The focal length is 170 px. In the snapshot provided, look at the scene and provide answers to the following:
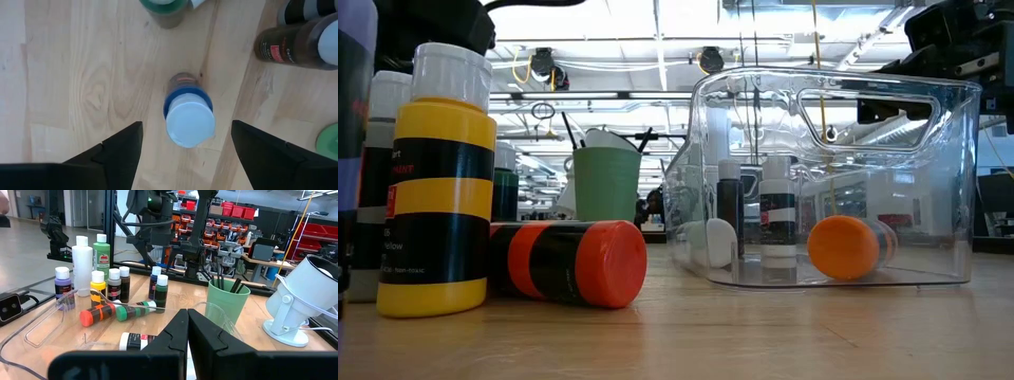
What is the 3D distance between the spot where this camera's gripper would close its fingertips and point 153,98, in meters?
0.079

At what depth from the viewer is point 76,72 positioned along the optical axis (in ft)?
0.580

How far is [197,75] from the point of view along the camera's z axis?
0.172m

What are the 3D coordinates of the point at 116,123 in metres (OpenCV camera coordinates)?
(-0.060, 0.029, 0.191)

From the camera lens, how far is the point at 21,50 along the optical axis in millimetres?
173

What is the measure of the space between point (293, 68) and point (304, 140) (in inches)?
3.29

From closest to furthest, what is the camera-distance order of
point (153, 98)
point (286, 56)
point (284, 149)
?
point (284, 149) < point (286, 56) < point (153, 98)

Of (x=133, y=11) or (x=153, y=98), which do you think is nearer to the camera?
(x=133, y=11)

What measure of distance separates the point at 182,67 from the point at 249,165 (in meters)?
0.109

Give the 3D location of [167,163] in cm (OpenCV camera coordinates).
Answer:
(-0.3, 7.9, 20.2)

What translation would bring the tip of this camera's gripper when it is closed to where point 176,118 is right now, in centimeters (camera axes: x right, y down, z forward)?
(-0.7, -0.8, -2.4)

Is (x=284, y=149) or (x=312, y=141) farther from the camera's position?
(x=312, y=141)

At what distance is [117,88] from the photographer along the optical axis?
18.0 cm

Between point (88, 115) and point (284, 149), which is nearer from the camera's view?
point (284, 149)

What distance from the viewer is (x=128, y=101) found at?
7.22 inches

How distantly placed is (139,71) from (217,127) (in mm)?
103

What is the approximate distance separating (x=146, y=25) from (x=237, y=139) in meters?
0.128

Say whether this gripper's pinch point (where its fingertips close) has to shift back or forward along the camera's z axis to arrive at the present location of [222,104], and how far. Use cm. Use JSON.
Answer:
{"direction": "forward", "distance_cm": 7.0}

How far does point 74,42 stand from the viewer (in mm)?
168

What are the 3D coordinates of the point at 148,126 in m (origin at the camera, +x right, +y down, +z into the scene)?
(-0.024, 0.032, 0.190)

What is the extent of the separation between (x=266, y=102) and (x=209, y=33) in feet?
0.308

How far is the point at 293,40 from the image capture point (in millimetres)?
115

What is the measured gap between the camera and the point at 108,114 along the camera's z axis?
0.618ft

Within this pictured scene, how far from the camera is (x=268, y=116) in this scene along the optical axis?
181mm

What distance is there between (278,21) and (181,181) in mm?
200

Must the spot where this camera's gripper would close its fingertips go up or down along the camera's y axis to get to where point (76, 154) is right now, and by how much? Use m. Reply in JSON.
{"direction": "down", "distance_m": 0.049}

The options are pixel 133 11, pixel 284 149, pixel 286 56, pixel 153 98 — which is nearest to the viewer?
pixel 284 149
